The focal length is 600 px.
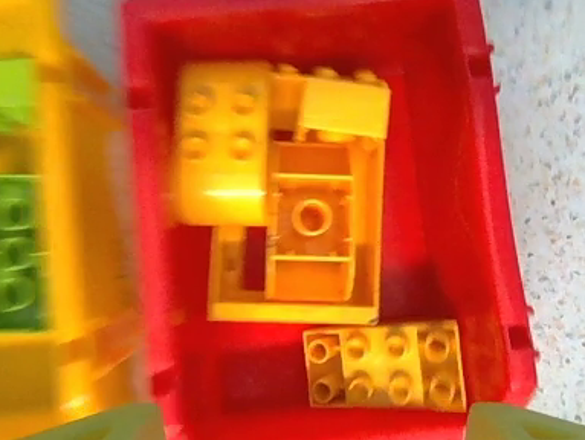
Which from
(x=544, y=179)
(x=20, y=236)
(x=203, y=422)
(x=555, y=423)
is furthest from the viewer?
(x=544, y=179)

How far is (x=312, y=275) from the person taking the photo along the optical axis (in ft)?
0.746

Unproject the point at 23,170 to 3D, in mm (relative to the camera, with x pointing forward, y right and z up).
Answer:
(259, -116, 21)

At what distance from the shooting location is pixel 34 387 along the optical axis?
0.256 m

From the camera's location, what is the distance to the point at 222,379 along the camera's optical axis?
25.7cm

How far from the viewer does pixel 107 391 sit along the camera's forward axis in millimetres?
200

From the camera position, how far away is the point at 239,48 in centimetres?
21.6

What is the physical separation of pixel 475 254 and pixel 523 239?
7.9cm

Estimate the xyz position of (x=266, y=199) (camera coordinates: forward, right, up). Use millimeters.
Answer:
(216, -9, 8)

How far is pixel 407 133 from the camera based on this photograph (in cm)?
26.5

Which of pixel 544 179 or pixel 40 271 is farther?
pixel 544 179

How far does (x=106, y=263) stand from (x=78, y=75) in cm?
6.5

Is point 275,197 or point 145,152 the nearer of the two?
point 145,152

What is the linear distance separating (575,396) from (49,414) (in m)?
0.226

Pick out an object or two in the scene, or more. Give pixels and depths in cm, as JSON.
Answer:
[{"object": "yellow bin", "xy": [83, 236], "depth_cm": 19.5}]

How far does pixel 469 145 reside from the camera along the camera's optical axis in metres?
0.198

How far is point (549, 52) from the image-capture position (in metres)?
0.276
